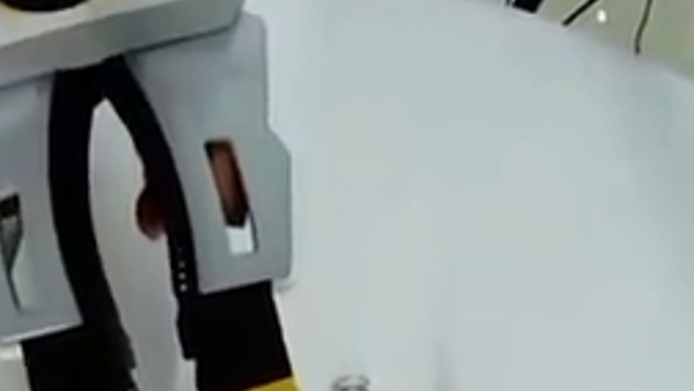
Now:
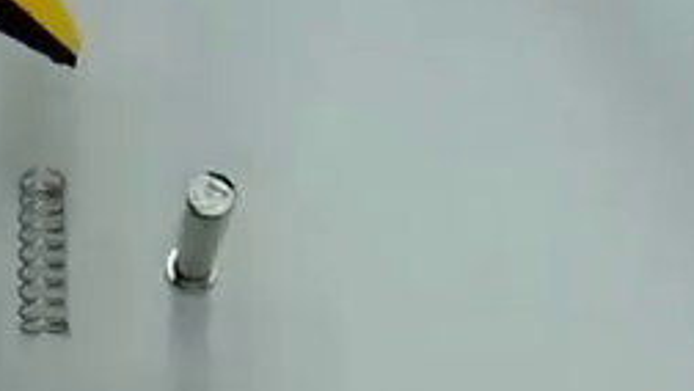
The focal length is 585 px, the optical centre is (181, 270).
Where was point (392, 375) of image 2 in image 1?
out of view
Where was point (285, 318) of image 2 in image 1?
out of view
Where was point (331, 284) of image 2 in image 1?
out of view
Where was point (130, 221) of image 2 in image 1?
out of view
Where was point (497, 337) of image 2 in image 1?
out of view
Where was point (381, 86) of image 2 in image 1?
[565, 313]
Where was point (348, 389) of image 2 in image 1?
out of view
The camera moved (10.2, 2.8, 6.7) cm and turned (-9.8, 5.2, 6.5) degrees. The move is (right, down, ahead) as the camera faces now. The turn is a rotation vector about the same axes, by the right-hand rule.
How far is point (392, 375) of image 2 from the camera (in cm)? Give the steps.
In image 1: out of view, so can't triangulate
Depth by eye ≈ 18.2 cm
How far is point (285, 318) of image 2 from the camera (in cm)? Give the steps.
In image 1: out of view, so can't triangulate
Depth by eye ≈ 18.6 cm
